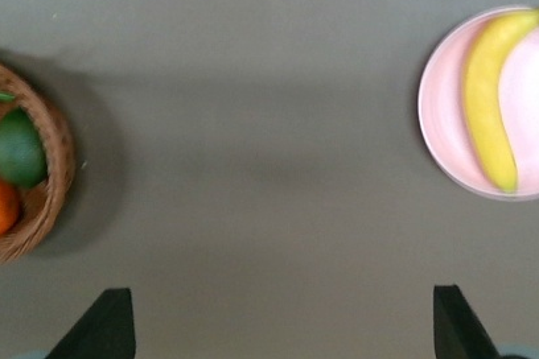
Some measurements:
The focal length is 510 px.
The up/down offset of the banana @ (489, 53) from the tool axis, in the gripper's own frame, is 7.4 centimetres up.
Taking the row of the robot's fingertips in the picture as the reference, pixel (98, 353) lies below it.
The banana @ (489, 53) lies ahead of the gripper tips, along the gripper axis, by 36.2 centimetres.
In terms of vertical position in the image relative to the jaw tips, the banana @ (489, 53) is further up.
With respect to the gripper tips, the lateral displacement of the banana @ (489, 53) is 18.8 centimetres right.
